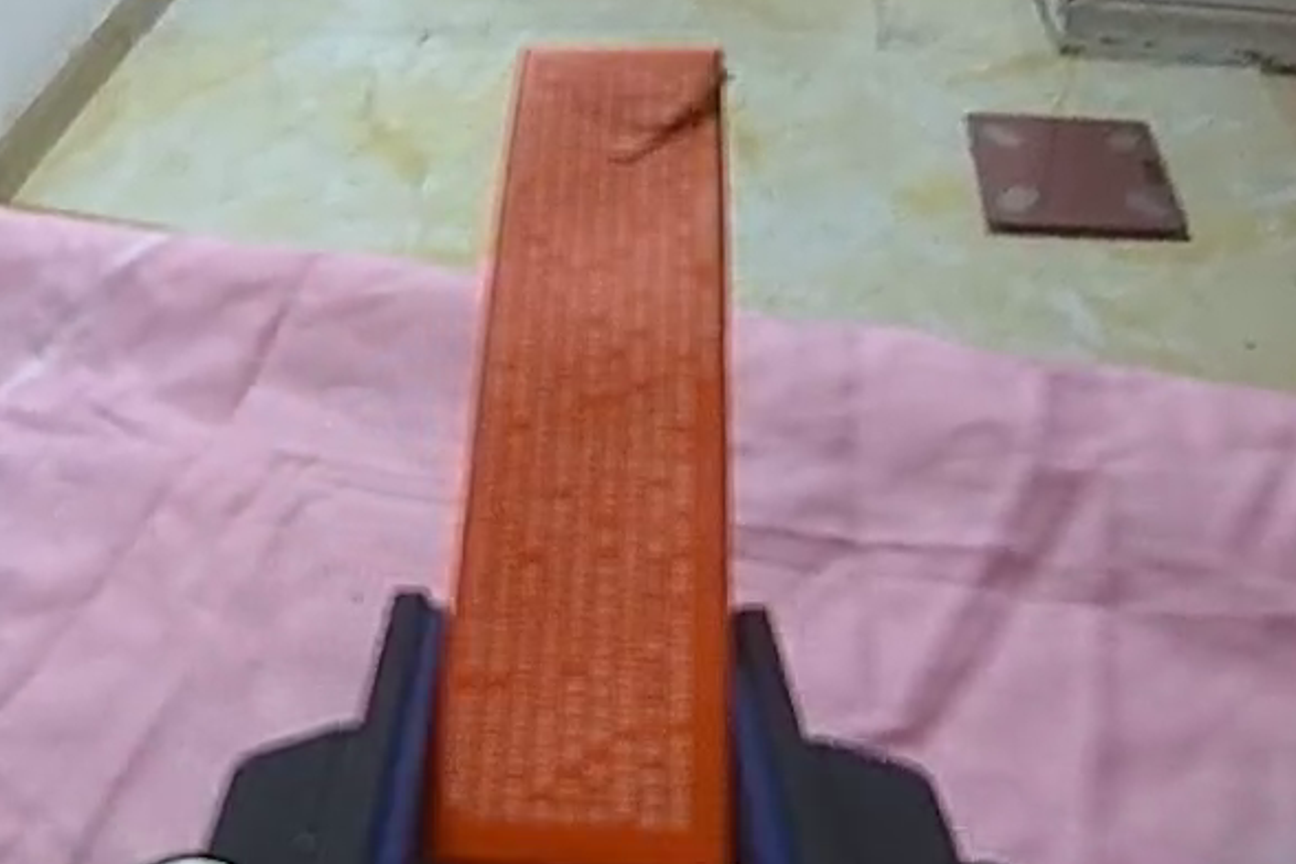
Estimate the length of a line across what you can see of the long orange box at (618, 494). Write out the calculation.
True size ≈ 2.3 cm
Opposite edges: (461, 494), (730, 494)
Apparent size = 730 − 461 = 269 px
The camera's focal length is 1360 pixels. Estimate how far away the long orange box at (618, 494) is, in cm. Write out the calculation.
Distance from the camera = focal length × true size / apparent size = 1360 × 2.3 / 269 = 11.6 cm
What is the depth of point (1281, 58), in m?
1.83
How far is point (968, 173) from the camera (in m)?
1.67
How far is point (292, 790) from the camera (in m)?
0.09
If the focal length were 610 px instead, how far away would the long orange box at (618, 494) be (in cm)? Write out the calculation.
Distance from the camera = focal length × true size / apparent size = 610 × 2.3 / 269 = 5.2 cm
